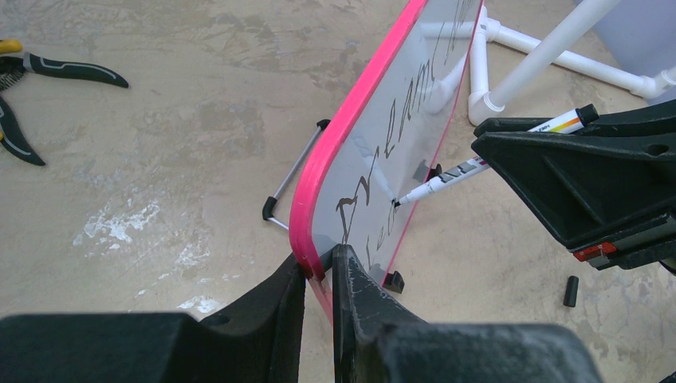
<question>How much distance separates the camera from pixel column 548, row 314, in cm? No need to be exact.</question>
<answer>Looks like 41 centimeters.</answer>
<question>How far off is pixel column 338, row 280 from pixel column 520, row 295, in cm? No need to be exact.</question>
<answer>It comes to 39 centimeters.</answer>
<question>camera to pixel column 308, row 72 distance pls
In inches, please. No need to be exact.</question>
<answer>About 18 inches.</answer>
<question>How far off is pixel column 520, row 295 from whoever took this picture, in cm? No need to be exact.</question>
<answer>I'd estimate 42 centimeters.</answer>
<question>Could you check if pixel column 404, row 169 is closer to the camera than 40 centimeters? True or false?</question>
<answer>True</answer>
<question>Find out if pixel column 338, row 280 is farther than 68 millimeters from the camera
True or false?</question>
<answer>True</answer>
